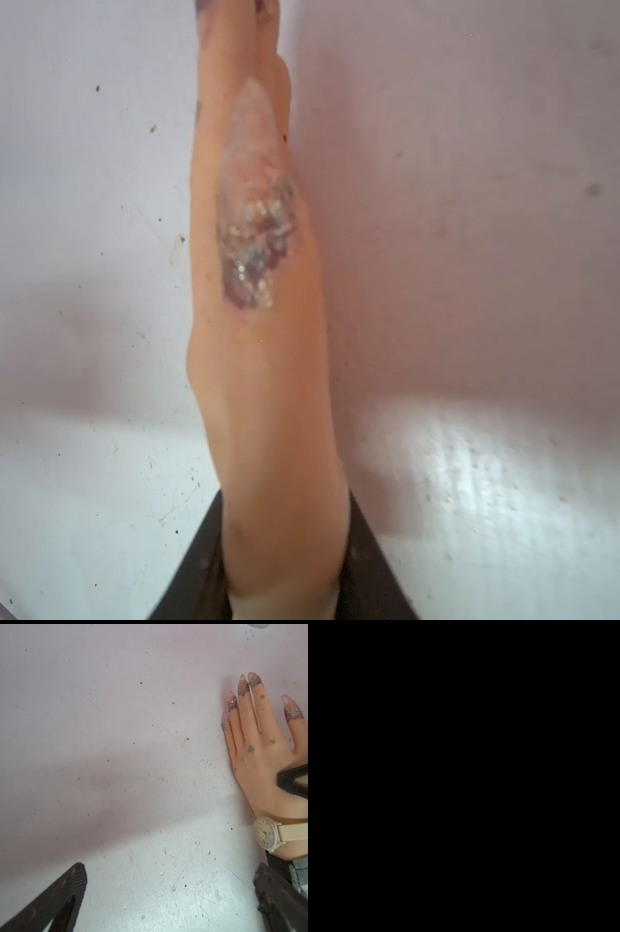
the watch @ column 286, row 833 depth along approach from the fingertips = 7 centimeters
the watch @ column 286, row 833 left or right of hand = Right
